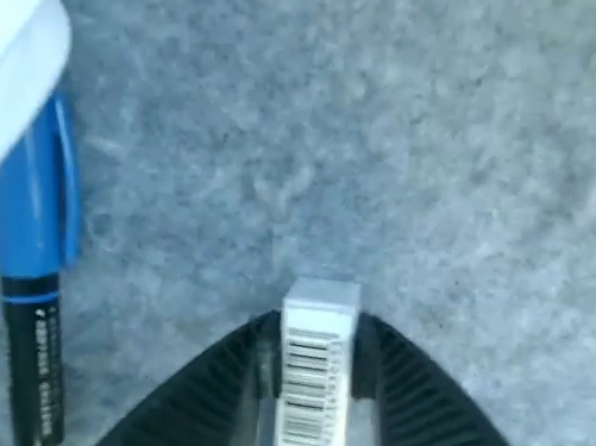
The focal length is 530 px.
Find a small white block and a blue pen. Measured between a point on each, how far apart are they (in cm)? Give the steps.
Small white block: pixel (319, 358), depth ≈ 11.3 cm
Blue pen: pixel (36, 223), depth ≈ 10.9 cm
Offset across the image ≈ 6.4 cm
Depth offset = 11.3 − 10.9 = 0.4 cm
Straight-line distance = √(offset across the image² + depth offset²) = √(6.4² + 0.4²) = 6.4 cm
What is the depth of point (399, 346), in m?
0.11
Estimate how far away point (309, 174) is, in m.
0.12
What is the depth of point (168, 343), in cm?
13.0
